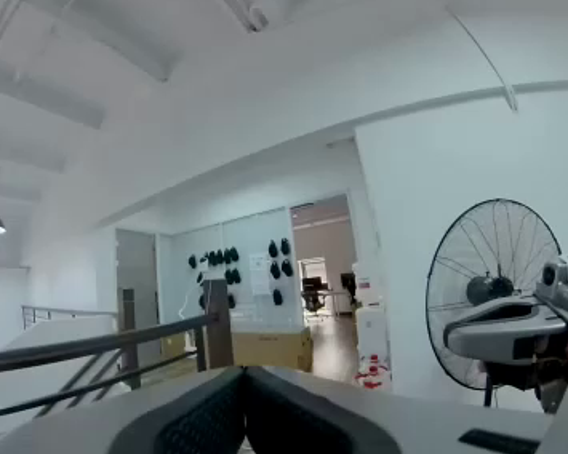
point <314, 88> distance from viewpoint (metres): 1.6
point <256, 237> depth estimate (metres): 3.7
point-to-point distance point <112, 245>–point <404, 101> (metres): 4.0
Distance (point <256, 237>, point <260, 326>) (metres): 1.4
